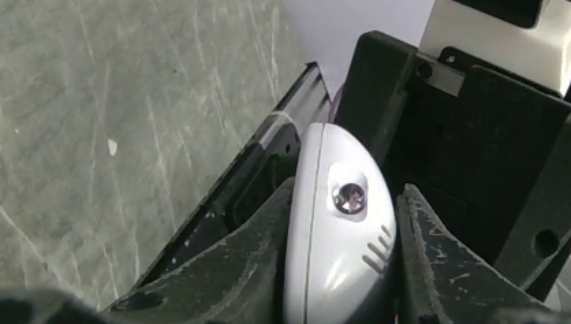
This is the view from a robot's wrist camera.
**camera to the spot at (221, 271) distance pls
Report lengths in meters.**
~0.093 m

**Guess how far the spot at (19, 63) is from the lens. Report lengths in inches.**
~12.3 in

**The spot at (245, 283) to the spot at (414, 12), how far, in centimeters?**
~70.3 cm

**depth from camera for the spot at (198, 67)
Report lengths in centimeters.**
~48.7 cm

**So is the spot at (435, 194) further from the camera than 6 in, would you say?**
yes

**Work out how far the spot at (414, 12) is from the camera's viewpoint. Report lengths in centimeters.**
~73.6 cm

